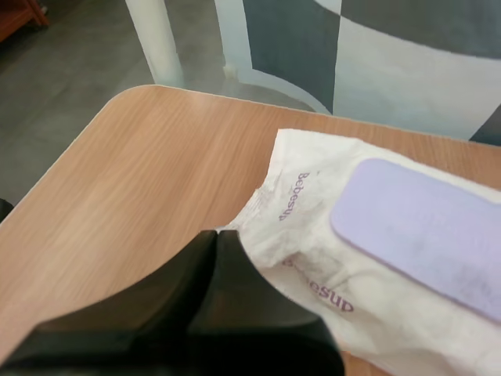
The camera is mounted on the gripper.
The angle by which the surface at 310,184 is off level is 37°.
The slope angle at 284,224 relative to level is 48°.
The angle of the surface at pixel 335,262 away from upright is 40°.
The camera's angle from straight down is 35°.
